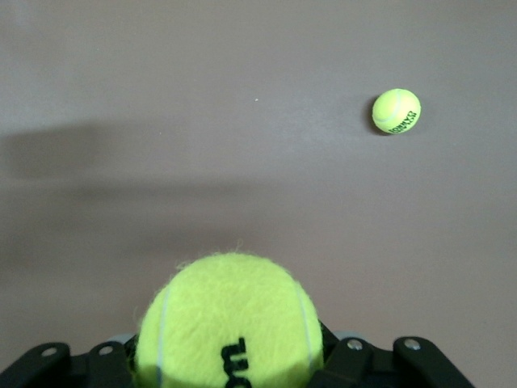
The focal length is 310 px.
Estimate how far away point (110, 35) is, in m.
0.512
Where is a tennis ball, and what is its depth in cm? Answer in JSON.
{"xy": [232, 323], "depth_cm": 9.8}
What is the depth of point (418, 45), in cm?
50.0
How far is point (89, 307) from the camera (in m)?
0.578
